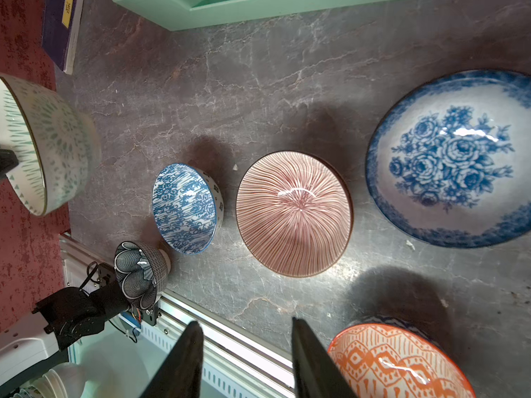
**The blue floral bowl @ (473, 168): how do the jaws need to move on all three axes to get there?**
19.3 cm to the right; 2.1 cm up; 12.9 cm forward.

**Give the distance from the end effector fingertips to the pink-striped bowl @ (293, 200).**
18.8 cm.

